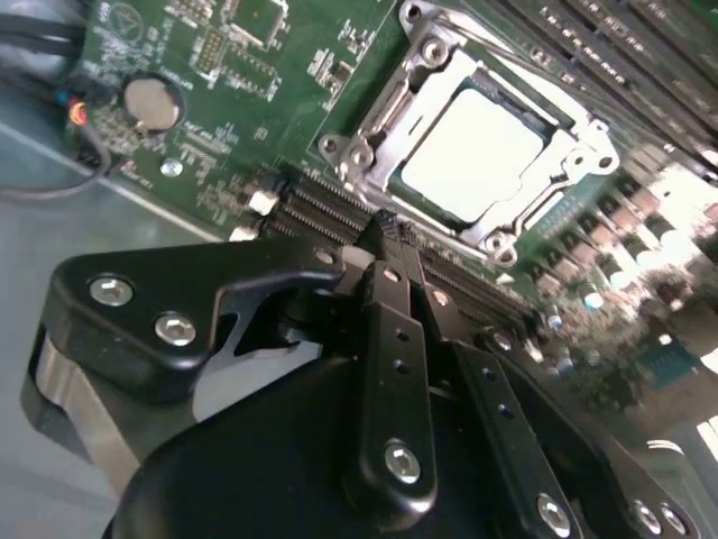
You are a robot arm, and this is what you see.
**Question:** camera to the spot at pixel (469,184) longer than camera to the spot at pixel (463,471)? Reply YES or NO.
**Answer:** YES

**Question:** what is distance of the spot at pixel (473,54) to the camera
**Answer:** roughly 0.153 meters

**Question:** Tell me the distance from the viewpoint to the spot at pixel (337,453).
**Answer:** roughly 0.067 meters

